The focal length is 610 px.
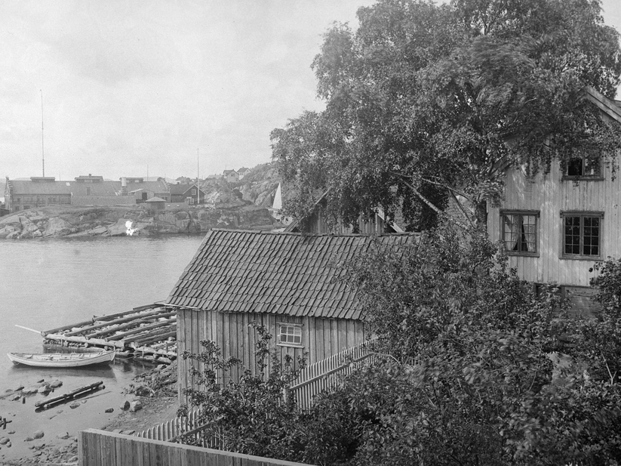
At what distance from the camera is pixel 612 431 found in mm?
6033

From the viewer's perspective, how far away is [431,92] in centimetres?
1551

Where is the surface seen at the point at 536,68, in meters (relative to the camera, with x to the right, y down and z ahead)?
(5.62, -4.10, 14.79)

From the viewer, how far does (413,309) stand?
9004 mm

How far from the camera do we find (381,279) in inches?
407

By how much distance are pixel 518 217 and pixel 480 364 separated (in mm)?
15405

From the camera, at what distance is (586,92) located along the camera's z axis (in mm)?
15997

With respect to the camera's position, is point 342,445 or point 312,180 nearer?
point 342,445

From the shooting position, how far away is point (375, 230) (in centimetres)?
2106

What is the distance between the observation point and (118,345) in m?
32.7

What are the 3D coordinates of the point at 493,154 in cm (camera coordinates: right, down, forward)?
(510, -219, 1671)

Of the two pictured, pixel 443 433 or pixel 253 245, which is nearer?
pixel 443 433

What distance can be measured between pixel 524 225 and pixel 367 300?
11.0 metres

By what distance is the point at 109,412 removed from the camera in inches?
956

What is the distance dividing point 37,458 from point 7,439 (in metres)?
2.66

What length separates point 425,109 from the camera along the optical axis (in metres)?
15.6

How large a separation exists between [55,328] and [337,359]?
28.5m

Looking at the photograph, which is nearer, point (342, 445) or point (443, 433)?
point (443, 433)

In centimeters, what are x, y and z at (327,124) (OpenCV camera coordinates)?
(48, -307, 1742)

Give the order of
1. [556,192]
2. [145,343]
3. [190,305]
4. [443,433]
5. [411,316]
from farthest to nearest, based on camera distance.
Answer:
[145,343], [556,192], [190,305], [411,316], [443,433]

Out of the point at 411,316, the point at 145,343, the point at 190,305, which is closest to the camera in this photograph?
the point at 411,316

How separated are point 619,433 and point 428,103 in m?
10.9

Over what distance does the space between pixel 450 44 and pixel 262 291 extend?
857 cm
